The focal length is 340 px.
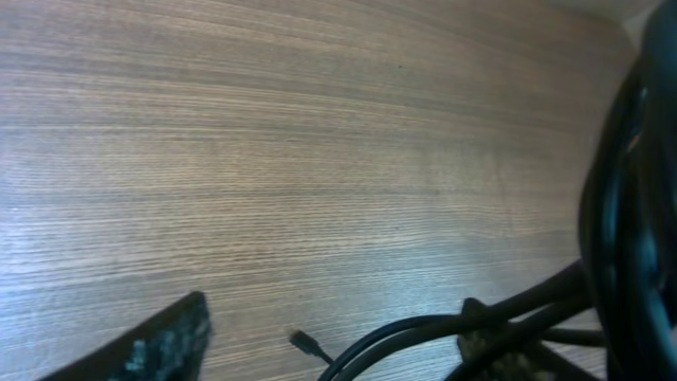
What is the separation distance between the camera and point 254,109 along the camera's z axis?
0.977 ft

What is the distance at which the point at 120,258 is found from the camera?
22.5 cm

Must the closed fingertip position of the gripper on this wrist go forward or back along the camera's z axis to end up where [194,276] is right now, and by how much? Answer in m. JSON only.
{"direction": "forward", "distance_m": 0.143}

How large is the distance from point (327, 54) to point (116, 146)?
21.1 cm

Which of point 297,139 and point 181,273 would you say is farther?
point 297,139

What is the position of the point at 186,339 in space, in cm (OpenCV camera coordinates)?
(-3.7, 3.6, 8.2)

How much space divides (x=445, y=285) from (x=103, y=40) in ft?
1.163

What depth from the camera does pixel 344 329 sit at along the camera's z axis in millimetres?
269

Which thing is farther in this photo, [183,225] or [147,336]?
[183,225]

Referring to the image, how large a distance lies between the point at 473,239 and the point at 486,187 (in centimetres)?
6.7

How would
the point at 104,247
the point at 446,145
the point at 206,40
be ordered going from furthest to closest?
the point at 446,145 > the point at 206,40 > the point at 104,247

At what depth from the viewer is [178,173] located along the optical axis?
0.256m

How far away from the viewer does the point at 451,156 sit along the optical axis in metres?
0.374

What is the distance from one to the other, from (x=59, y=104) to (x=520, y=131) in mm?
473

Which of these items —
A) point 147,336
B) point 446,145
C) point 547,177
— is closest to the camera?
point 147,336

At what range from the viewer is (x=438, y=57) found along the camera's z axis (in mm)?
418

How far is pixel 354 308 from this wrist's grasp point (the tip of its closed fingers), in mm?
193

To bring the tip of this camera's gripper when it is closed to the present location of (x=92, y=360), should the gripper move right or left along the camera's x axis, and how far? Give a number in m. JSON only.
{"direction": "left", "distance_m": 0.042}

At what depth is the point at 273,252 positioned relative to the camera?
10.47 inches

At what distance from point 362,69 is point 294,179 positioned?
0.496 ft

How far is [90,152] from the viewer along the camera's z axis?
0.237 m

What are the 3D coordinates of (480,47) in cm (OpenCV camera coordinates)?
(19.1, -19.4, 46.0)

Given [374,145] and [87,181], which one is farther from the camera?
[374,145]

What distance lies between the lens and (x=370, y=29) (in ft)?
1.267

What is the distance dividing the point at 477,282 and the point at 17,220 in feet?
1.193

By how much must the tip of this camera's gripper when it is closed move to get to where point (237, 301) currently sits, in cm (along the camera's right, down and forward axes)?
(-7.2, 4.5, 15.0)

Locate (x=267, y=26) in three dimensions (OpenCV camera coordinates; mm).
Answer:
(-70, -159, 331)
